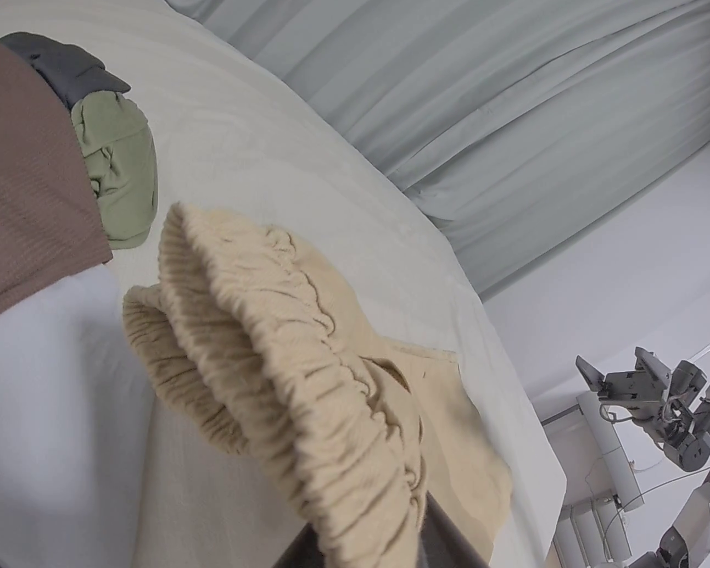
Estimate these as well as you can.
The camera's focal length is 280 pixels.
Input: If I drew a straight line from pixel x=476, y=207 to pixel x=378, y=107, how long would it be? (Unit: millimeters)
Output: 785mm
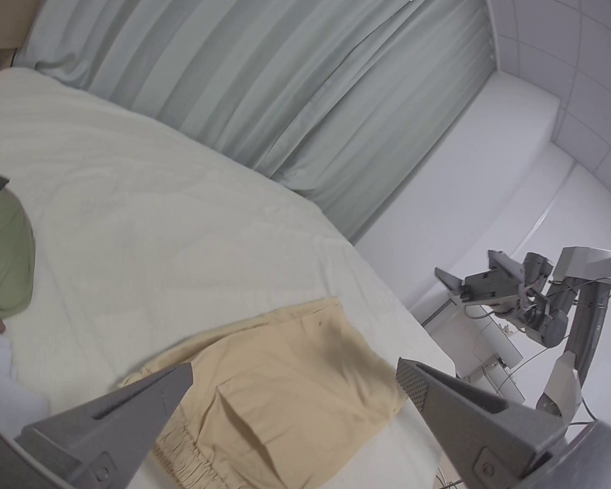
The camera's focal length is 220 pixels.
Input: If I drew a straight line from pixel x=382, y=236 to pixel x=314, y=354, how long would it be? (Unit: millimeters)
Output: 1966mm
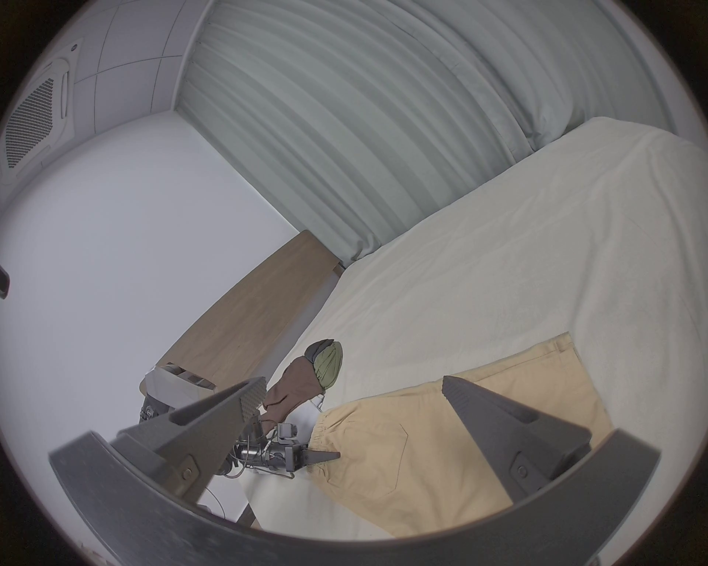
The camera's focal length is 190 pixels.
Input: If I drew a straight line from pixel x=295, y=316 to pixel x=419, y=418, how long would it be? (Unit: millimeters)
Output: 1024mm
